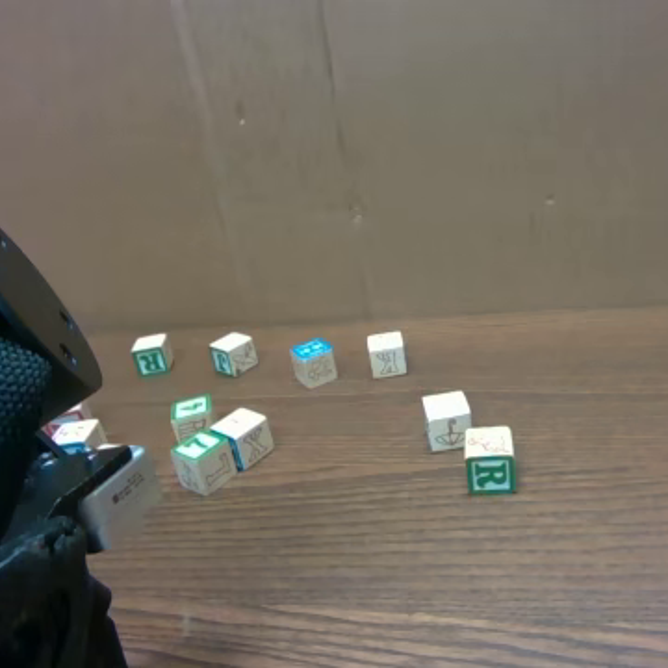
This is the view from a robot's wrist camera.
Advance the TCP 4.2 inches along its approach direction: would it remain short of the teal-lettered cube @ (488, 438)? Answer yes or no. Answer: yes
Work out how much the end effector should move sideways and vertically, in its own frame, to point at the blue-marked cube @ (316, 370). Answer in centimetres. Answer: left by 7.9 centimetres, down by 18.2 centimetres
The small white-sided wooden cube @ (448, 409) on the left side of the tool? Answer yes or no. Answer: no
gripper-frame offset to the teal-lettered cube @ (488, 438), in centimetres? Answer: right by 5.3 centimetres, down by 14.9 centimetres, forward by 24.7 centimetres
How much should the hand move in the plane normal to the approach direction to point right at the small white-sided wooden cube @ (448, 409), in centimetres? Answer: right by 3.0 centimetres, down by 15.2 centimetres
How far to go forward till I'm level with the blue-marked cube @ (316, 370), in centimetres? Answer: roughly 39.9 centimetres
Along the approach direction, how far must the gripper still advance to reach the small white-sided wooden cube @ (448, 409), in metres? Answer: roughly 0.287 metres
